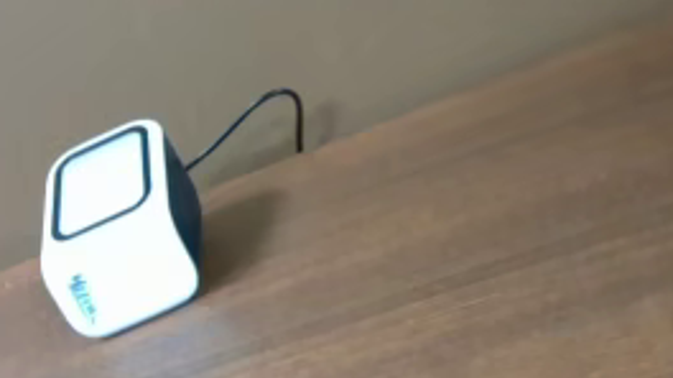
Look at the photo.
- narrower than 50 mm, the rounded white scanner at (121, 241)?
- no
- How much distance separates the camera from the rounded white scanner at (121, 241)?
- From the lens, the rounded white scanner at (121, 241) is about 501 mm away.
